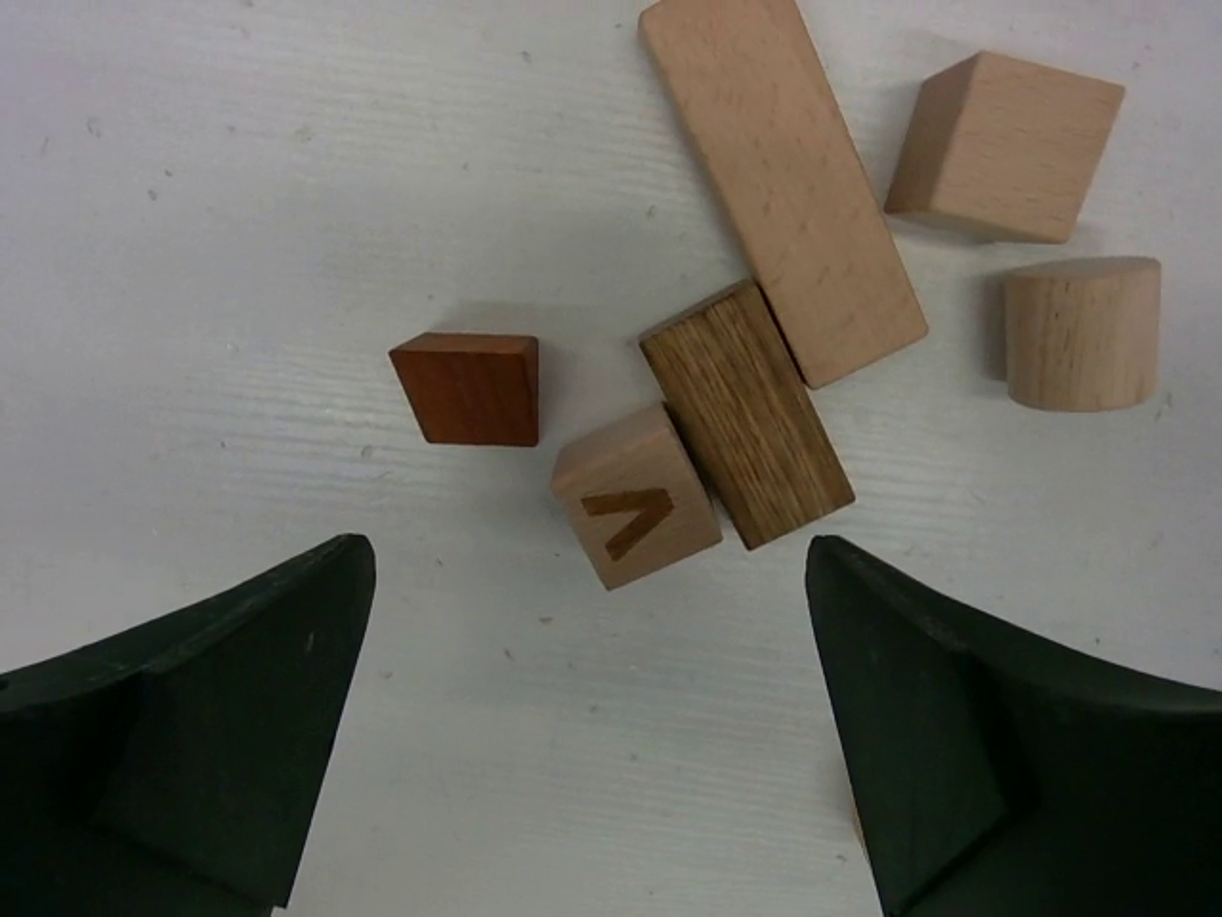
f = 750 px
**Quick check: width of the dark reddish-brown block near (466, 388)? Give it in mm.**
31 mm

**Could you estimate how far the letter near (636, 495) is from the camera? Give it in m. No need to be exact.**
0.17 m

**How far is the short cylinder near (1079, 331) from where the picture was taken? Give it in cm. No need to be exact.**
16 cm

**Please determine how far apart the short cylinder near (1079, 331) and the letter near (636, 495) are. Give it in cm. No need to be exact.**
10 cm

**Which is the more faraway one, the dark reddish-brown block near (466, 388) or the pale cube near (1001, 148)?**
the dark reddish-brown block

